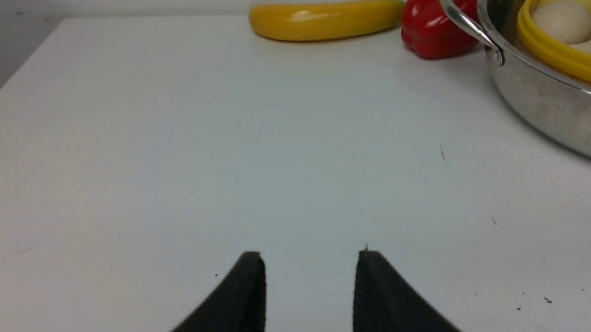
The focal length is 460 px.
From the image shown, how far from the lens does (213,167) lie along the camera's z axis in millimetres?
347

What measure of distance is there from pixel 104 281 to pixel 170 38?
12.29 inches

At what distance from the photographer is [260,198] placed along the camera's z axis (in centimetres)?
32.0

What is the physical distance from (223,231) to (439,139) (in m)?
0.182

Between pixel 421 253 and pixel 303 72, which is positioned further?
pixel 303 72

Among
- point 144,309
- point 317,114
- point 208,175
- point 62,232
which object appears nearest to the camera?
point 144,309

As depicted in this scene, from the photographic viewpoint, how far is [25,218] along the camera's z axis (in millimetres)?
313

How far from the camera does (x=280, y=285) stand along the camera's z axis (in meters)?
0.267

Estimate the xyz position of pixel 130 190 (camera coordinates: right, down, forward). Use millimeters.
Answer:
(-116, 17, 331)

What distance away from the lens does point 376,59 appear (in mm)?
458

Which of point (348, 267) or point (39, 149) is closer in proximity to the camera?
point (348, 267)

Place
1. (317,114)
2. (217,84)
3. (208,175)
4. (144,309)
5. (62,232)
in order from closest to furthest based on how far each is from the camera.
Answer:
(144,309) < (62,232) < (208,175) < (317,114) < (217,84)

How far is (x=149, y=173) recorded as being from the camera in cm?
34.3

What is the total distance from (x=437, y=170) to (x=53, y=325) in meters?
0.261

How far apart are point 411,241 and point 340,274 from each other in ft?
0.169

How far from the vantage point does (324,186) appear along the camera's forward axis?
327 mm

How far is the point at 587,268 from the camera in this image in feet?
0.886

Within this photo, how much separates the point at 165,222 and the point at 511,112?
0.946 ft

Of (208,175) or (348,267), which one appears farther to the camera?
(208,175)

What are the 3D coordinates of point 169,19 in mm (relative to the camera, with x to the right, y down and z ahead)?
(-146, -170, 544)

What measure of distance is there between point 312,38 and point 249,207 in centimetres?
23.5

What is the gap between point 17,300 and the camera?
266 millimetres

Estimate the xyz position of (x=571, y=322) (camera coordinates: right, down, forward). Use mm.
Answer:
(146, 83, 245)
